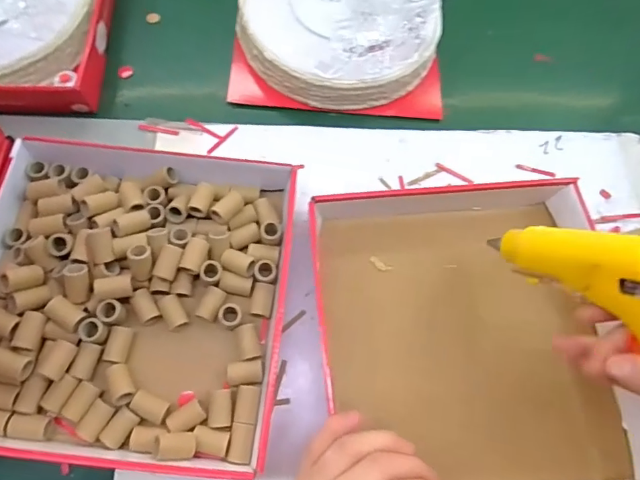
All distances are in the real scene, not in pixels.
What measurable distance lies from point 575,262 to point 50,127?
429 millimetres

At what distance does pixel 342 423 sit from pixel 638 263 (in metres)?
0.20

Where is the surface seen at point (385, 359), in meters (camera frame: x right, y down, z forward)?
(0.053, 0.097, 0.382)

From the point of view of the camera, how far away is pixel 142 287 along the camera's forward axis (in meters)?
0.36

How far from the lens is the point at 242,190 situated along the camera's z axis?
39.2 centimetres

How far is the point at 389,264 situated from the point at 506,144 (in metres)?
0.18

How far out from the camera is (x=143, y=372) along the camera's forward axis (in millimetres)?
350

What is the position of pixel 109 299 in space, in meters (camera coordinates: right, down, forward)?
(-0.160, 0.045, 0.339)

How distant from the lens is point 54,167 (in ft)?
1.23

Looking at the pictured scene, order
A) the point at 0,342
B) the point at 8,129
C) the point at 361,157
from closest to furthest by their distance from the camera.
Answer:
the point at 0,342
the point at 8,129
the point at 361,157

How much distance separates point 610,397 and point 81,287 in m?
0.41

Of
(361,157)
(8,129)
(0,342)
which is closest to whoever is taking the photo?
(0,342)

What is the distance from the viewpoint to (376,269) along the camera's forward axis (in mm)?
395

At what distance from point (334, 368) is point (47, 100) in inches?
13.41

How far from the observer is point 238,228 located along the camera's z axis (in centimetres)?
38.3

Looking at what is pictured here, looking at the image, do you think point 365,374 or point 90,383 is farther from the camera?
point 365,374

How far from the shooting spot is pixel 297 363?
37.1 cm

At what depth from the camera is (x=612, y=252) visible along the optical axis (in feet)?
0.95

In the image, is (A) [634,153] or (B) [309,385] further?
(A) [634,153]

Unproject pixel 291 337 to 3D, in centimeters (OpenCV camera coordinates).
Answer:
(-2.4, 8.0, 37.8)

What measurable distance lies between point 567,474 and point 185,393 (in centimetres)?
29.2

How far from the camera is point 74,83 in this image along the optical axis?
402mm
